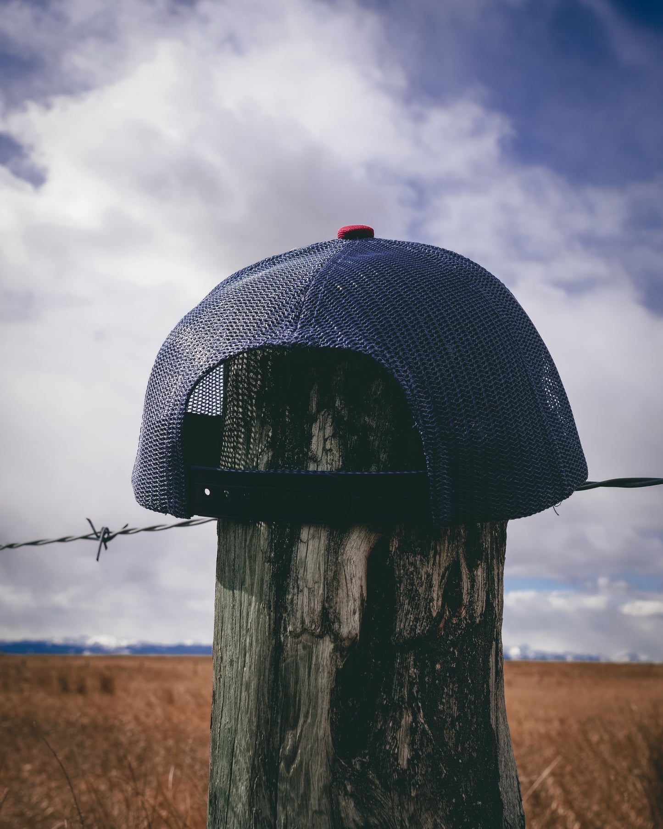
Is the separation between the black adjustable strap located at (310,495) and the camera under 6 inches?
1: No 2: Yes
Answer: 1
For this image, determine the depth of the trucker cap.
1: 12.9 inches 2: 49.7 inches 3: 25.4 inches
Answer: 1
Camera-to-surface at (204,456) range?
1: 23.5 inches 2: 15.5 inches
Answer: 2
